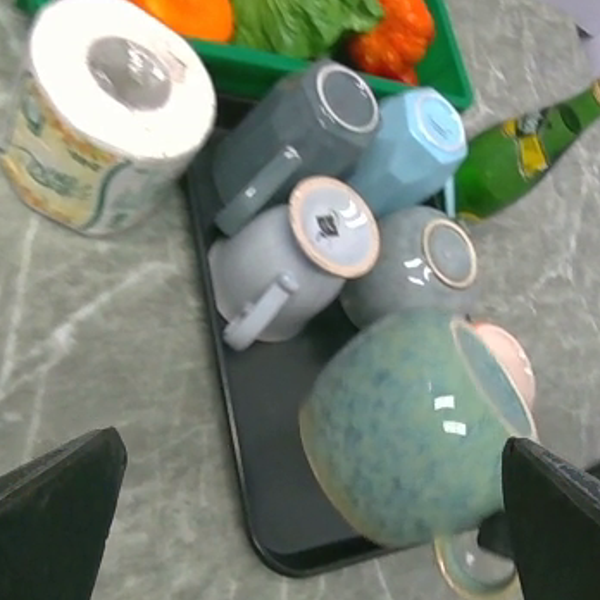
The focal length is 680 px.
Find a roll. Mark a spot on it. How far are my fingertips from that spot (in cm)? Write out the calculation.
Where the fingertips would meet: pixel (308, 446), depth ≈ 14.9 cm
Roll: pixel (114, 116), depth ≈ 34.7 cm
Ahead = object depth − fingertip depth = 34.7 − 14.9 = 19.8 cm
Right of the fingertips ≈ -10.8 cm
Down from the fingertips ≈ -14.7 cm
Distance = √(ahead² + right² + down²) = √(19.8² + (-10.8)² + (-14.7)²) = 26.9 cm
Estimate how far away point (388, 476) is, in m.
0.293
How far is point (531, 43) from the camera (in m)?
0.817
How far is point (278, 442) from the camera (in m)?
0.459
